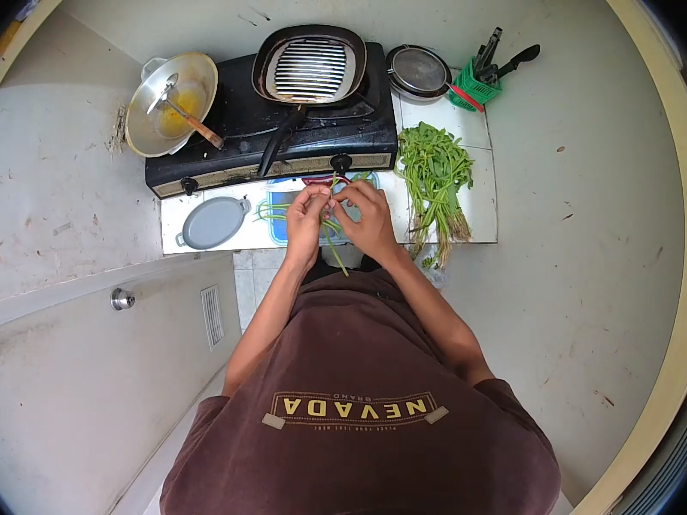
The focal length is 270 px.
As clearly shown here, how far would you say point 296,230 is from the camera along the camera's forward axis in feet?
1.370

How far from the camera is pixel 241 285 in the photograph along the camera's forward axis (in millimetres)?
1582

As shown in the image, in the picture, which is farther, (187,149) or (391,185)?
(391,185)

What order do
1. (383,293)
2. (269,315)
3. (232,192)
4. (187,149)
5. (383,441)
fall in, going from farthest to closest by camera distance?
1. (232,192)
2. (187,149)
3. (383,293)
4. (269,315)
5. (383,441)

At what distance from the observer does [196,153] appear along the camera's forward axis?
1.883 ft

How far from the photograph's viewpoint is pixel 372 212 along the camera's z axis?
0.403m

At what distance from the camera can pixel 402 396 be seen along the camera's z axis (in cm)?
25.4

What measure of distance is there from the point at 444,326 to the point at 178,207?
2.664 ft

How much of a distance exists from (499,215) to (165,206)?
1.087 m

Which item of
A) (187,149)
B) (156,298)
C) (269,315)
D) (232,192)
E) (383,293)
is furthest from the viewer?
(156,298)

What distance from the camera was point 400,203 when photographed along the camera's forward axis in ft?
2.386

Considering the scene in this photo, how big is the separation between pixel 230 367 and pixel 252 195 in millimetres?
495

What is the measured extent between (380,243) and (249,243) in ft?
4.431

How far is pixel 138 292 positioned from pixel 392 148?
2.931 ft

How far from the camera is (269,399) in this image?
0.806ft

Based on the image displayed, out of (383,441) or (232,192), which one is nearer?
(383,441)

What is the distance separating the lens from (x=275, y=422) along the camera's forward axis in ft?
0.693

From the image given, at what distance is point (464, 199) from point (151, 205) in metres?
0.978

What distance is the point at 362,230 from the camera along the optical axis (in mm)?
416

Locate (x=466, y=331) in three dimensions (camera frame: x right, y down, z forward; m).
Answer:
(0.215, 0.127, 0.410)

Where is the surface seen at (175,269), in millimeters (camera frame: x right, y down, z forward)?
(-665, 44, 897)

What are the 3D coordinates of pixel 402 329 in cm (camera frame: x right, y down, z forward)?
(9.0, 10.7, 38.0)

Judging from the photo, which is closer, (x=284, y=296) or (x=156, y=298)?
(x=284, y=296)
